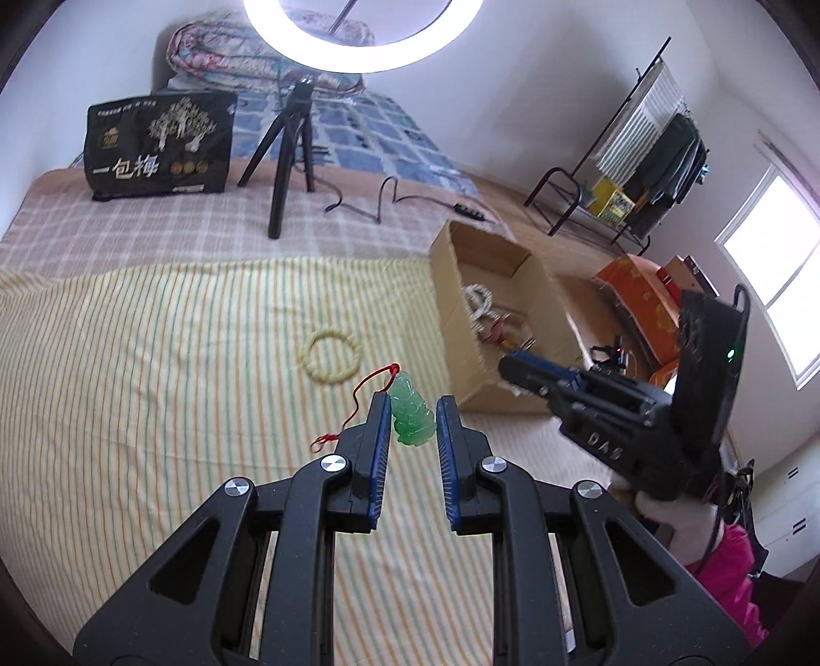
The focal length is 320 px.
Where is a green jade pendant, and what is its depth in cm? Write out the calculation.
Position in the image: (414, 424)
Endpoints: (397, 374), (421, 444)
Size in the image = √((421 - 397)² + (444 - 374)²) = 74 px
True size ≈ 2.9 cm
Depth = focal length · true size / size in the image = 320 · 2.9 / 74 = 12.5 cm
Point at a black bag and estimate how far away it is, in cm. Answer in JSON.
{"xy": [186, 140], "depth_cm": 28.2}
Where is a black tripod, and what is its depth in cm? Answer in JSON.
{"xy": [294, 114], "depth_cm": 30.0}
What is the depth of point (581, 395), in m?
0.16
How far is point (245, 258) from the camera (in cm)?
31.3
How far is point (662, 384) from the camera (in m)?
1.23
